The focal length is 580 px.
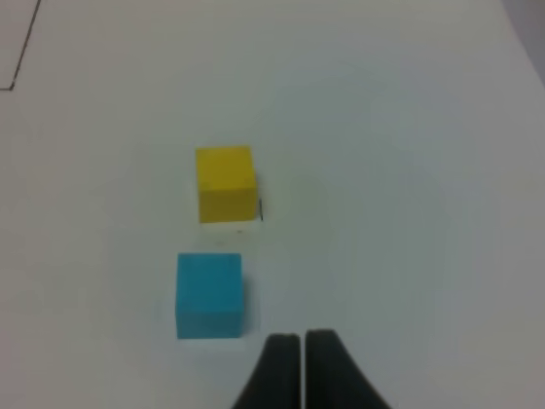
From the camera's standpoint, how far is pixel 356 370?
0.096m

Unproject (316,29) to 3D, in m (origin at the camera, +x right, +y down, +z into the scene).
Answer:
(0.045, -0.176, 0.597)

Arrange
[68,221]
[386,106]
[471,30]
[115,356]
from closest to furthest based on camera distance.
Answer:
[115,356]
[68,221]
[386,106]
[471,30]

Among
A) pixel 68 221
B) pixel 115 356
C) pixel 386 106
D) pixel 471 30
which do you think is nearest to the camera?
pixel 115 356

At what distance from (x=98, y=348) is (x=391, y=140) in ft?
0.940

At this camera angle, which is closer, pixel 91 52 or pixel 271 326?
pixel 271 326

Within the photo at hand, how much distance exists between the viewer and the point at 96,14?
58.9 centimetres

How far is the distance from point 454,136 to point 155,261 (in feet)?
0.902

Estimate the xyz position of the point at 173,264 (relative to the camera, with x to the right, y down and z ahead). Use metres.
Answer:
(-0.068, 0.041, 0.403)

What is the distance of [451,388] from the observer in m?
0.357

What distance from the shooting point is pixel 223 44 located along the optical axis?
1.872ft

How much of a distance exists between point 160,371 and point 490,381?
0.663 ft

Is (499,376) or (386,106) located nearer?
(499,376)

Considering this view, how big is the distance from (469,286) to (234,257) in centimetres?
16.7

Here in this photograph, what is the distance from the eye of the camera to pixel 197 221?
16.86 inches

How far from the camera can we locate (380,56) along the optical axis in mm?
574

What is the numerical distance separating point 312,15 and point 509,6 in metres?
0.219

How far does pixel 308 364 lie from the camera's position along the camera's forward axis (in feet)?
0.334

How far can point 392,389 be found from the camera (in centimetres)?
35.4

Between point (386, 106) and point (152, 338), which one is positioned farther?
point (386, 106)

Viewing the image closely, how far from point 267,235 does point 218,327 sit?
9.0 centimetres

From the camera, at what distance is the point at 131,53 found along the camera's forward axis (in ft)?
1.813

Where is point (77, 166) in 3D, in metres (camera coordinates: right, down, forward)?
(-0.151, -0.030, 0.456)
